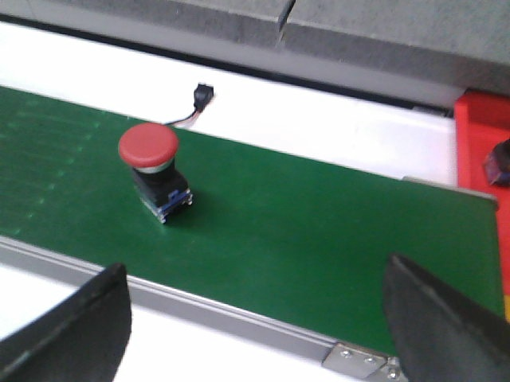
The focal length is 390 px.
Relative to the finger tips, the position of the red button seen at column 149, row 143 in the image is higher.
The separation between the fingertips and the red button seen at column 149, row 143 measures 170mm.
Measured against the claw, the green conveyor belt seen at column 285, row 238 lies right.
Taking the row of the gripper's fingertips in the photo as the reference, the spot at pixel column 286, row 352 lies below it.
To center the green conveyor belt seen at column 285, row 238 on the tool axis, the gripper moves 21mm to the right and 75mm down.
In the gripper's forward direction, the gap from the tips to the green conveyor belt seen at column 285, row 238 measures 169mm.
